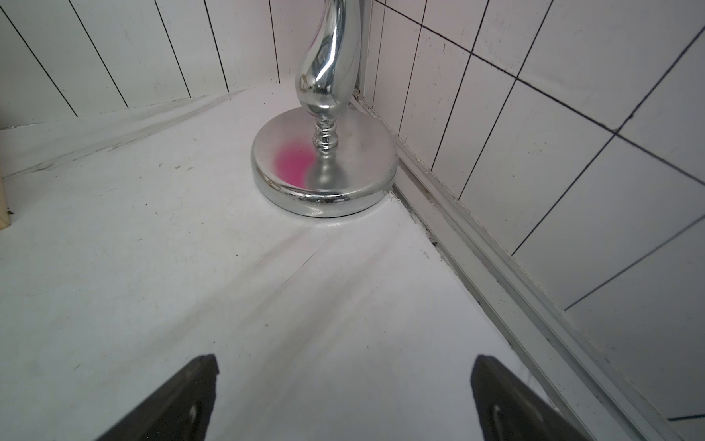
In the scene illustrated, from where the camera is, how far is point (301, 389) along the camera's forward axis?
155mm

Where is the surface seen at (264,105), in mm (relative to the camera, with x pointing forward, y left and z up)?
(365, 122, 148)

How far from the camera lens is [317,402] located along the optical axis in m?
0.152

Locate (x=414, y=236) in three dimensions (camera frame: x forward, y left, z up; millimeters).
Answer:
(237, -54, -13)

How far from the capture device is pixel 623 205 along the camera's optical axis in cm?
19.5

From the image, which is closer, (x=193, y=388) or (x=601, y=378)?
(x=193, y=388)

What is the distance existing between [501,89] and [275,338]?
10.77 inches

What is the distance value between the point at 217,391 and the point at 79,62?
15.41 inches

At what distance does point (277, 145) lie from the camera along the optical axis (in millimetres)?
267

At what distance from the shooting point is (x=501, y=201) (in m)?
0.275

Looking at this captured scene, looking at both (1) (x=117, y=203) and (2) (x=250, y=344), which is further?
(1) (x=117, y=203)

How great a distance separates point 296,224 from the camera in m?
0.235

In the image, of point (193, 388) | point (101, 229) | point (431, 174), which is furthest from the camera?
point (431, 174)

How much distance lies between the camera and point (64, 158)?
270mm

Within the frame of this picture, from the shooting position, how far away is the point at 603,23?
0.588 feet

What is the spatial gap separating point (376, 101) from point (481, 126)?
7.35 inches

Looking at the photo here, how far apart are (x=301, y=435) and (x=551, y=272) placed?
0.235 metres

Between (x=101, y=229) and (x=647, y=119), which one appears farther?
(x=101, y=229)

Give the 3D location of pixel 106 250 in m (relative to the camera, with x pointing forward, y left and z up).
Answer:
(0.205, 0.194, -0.022)

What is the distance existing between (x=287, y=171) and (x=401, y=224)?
0.374 feet

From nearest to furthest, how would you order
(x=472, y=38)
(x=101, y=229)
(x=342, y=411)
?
(x=342, y=411)
(x=101, y=229)
(x=472, y=38)

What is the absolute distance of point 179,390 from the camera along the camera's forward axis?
0.076 meters

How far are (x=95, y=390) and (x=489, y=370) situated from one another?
20.4 centimetres
